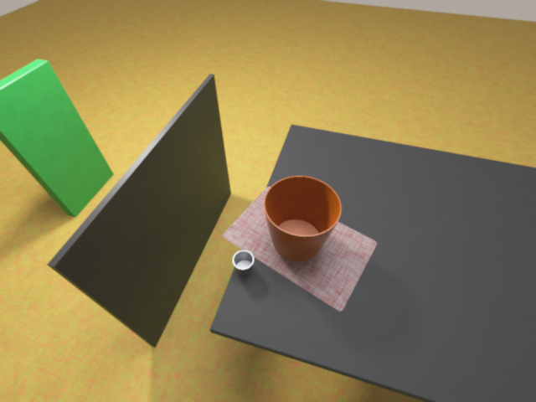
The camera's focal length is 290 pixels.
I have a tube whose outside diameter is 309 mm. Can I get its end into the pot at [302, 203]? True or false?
False
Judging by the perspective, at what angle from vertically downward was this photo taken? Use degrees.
39
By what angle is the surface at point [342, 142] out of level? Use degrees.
0
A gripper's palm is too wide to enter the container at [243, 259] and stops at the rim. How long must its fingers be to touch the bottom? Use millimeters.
51
